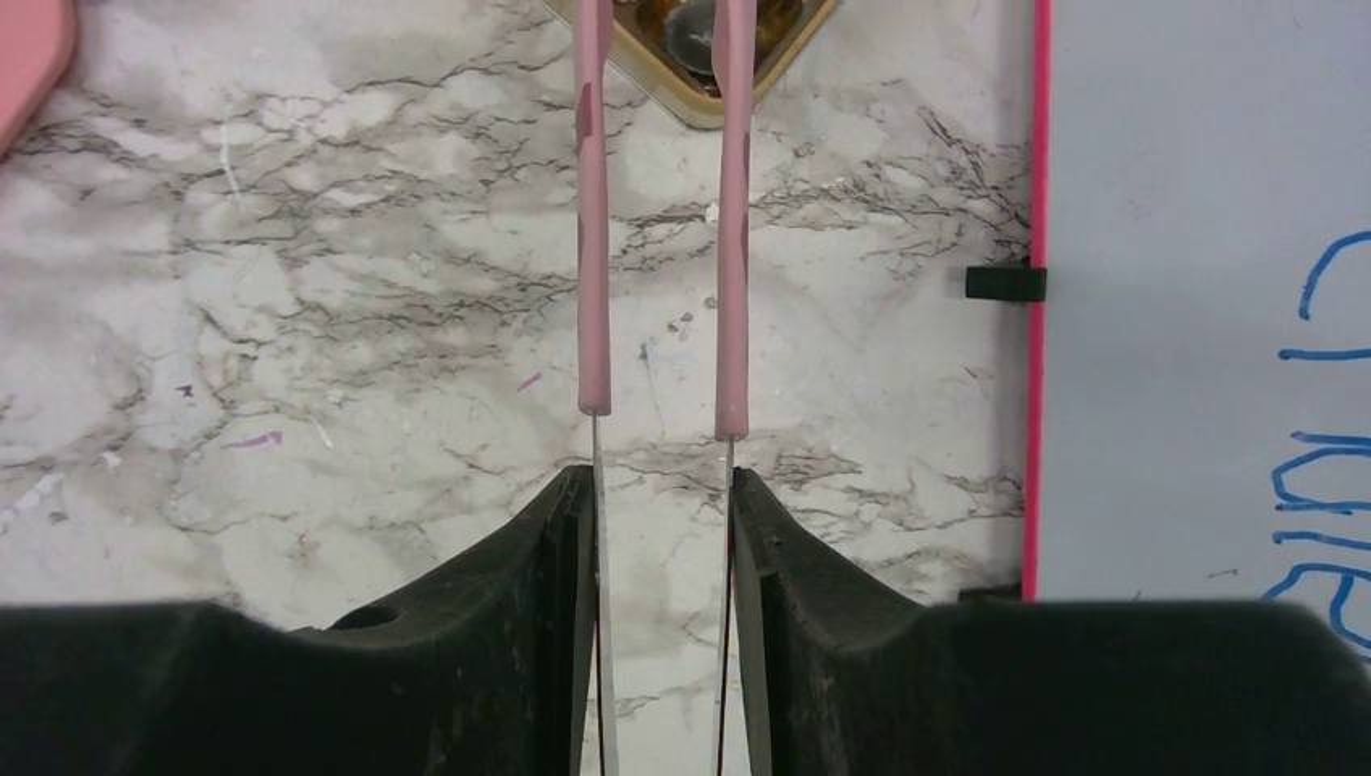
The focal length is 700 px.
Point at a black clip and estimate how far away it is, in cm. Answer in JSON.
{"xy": [1001, 282], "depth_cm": 27.5}
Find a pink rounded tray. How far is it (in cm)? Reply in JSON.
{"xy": [49, 52], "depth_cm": 26.0}
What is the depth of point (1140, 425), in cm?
26.3
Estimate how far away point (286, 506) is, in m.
0.308
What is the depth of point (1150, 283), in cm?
25.1
